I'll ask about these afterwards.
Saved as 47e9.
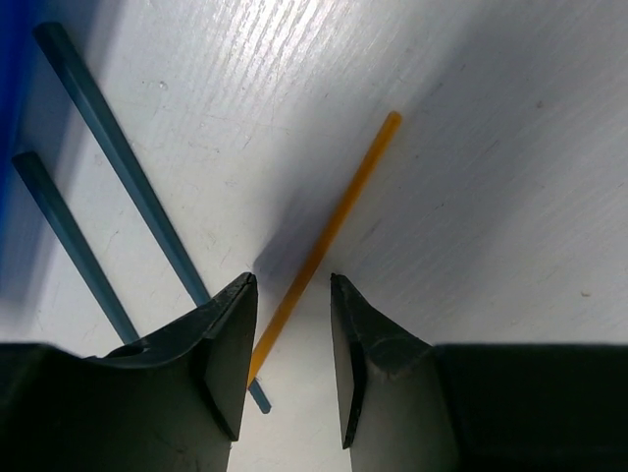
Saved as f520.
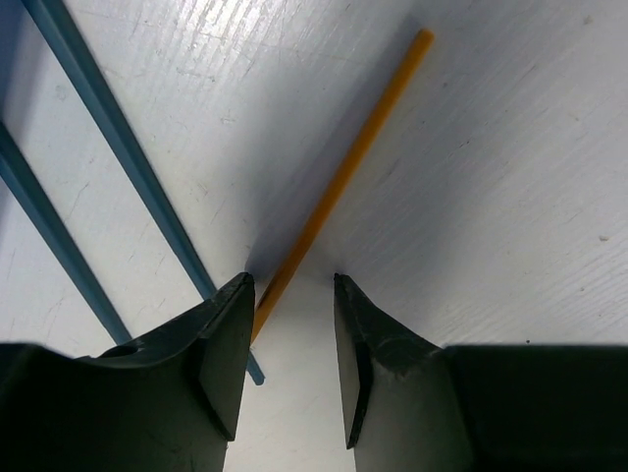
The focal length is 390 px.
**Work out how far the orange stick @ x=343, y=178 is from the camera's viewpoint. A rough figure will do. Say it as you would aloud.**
Five inches

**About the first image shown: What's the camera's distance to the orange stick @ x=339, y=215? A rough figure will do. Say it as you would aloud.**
Five inches

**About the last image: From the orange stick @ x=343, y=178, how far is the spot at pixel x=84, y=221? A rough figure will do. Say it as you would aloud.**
Four inches

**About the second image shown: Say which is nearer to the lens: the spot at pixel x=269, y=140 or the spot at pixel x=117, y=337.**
The spot at pixel x=269, y=140

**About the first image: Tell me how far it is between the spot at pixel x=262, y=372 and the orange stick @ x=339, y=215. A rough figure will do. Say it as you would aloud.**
Four inches

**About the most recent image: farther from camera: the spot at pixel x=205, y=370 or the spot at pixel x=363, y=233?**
The spot at pixel x=363, y=233

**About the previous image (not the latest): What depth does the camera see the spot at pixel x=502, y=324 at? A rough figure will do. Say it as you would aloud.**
Six inches

